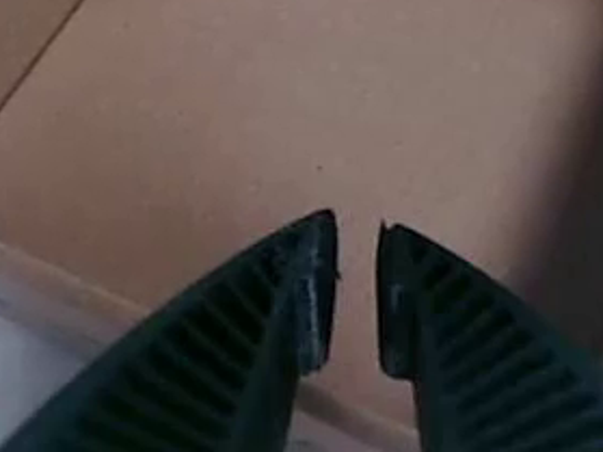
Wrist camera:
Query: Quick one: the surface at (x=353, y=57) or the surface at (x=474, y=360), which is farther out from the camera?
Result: surface at (x=353, y=57)
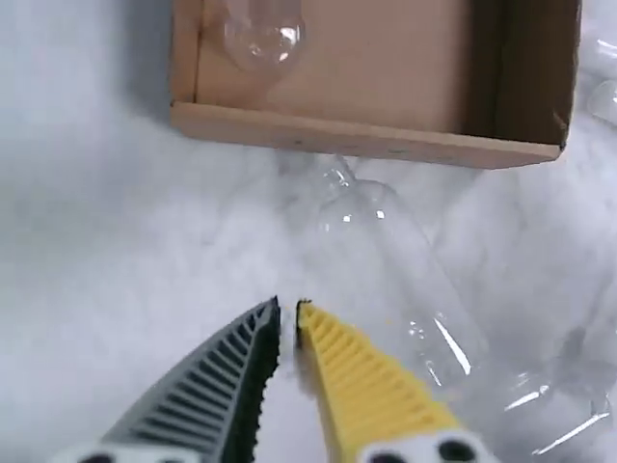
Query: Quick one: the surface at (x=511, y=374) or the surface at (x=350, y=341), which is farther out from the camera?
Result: surface at (x=511, y=374)
